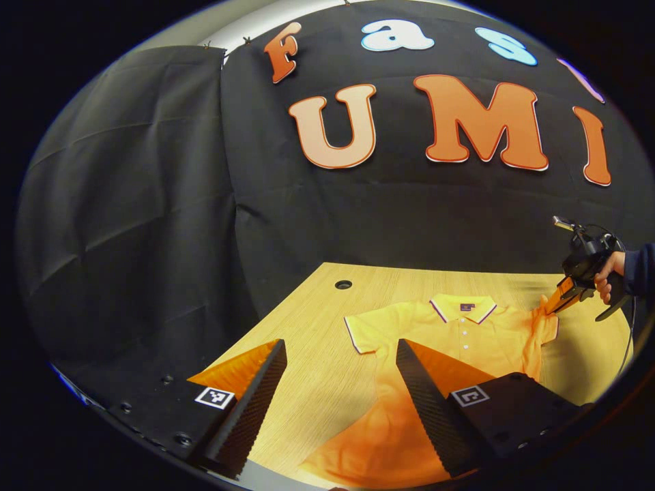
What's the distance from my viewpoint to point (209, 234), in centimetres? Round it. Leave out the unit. 71
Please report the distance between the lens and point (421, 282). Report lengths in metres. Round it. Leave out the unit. 0.64
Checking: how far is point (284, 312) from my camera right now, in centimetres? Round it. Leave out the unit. 58
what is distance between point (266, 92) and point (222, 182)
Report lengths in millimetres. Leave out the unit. 437
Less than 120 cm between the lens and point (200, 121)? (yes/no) Yes.
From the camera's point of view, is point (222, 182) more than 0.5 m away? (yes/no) Yes.
